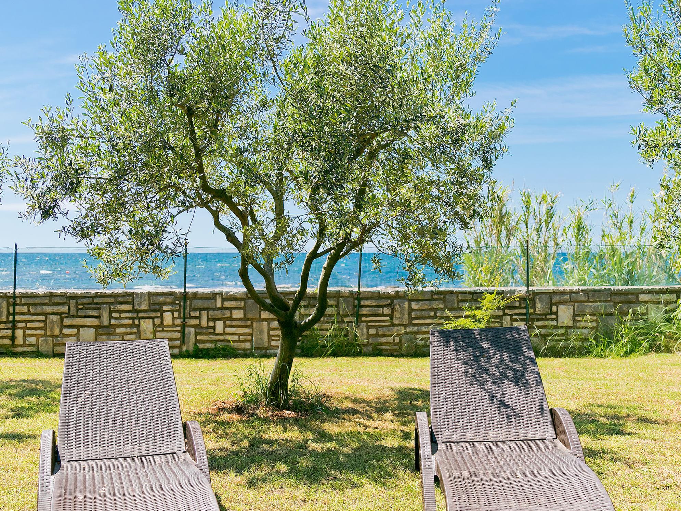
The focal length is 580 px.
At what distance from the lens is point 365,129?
15.8 ft

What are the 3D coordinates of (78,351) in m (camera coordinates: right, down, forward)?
(-1.89, 0.69, 4.16)

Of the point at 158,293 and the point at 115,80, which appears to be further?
the point at 158,293

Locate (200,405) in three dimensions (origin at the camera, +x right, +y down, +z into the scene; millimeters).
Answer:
(-1504, 1607, 6223)

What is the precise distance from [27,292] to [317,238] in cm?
604

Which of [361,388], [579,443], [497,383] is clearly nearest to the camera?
[579,443]

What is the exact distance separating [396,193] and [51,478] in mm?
3149

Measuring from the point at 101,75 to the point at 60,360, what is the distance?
5.55 meters

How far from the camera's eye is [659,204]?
5940mm

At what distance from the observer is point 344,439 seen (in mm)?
5164

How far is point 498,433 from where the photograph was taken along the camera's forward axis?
13.1 feet

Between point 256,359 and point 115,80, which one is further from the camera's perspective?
point 256,359

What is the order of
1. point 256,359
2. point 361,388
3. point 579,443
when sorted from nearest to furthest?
point 579,443
point 361,388
point 256,359

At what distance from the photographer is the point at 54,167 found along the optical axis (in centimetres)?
473

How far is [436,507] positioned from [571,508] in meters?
0.70

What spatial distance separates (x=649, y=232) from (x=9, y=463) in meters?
9.78

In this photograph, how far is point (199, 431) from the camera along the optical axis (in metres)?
3.53

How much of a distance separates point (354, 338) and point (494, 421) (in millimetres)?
5009

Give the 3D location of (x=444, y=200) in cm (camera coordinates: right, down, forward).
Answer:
(92, -49, 513)

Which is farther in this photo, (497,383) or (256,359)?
(256,359)

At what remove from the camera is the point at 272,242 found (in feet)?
15.4

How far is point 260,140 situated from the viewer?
15.8 ft

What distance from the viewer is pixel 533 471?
132 inches
